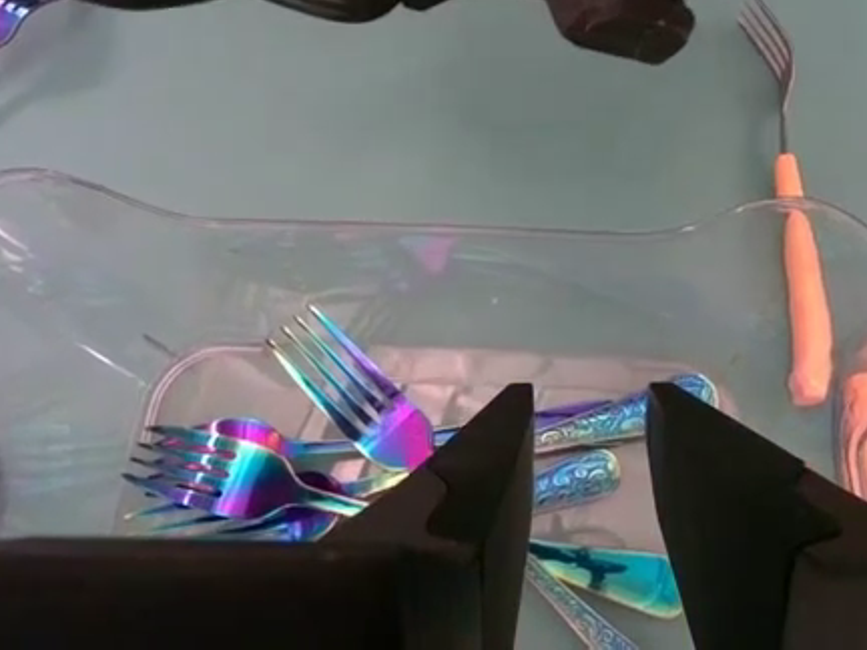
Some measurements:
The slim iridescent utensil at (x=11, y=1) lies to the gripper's left.
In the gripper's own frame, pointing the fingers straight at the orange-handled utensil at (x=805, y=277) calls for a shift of 0.10 m to the right and 0.03 m down.
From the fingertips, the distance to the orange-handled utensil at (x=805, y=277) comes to 0.19 m.
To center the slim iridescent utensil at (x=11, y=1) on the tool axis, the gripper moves 0.25 m to the left and 0.08 m up.
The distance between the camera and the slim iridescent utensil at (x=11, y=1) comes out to 0.30 m.
